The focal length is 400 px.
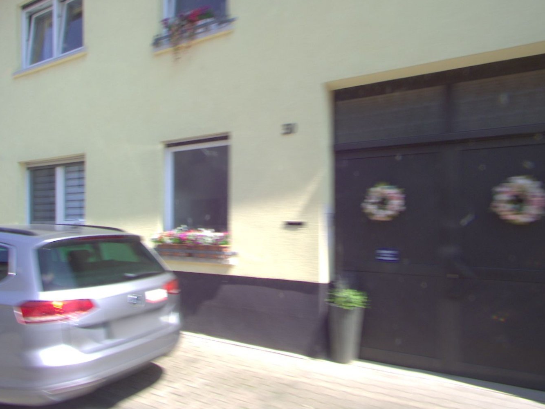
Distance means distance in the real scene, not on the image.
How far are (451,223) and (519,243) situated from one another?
0.59 m

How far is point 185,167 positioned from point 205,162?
664 mm

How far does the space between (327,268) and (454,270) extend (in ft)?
4.17

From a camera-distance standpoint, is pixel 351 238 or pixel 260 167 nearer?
pixel 351 238

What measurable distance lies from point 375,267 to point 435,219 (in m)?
0.78

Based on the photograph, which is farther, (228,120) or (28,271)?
(228,120)

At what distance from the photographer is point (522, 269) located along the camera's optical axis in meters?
3.84

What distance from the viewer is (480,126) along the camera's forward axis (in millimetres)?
4109

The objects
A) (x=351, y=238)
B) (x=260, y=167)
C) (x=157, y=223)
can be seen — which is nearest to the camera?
(x=351, y=238)

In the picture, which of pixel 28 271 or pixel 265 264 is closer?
pixel 28 271

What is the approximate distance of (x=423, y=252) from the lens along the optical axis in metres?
4.26

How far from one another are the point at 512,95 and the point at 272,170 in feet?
8.52

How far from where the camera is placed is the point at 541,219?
3.74 meters

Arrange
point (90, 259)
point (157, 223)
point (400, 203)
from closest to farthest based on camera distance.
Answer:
1. point (90, 259)
2. point (400, 203)
3. point (157, 223)

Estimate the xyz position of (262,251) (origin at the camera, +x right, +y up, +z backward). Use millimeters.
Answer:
(-126, -549, -4857)

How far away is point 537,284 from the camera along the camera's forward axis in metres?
3.78

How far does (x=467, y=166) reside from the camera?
4.11m

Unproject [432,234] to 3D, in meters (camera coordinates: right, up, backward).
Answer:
(1.63, -0.30, -4.21)

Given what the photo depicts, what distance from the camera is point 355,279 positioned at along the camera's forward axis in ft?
14.7

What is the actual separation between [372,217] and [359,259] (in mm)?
503

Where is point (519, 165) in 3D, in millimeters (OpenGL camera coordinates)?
(2288, 350, -3899)

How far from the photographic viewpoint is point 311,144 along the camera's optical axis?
4.60 m

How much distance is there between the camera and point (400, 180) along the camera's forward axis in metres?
4.40
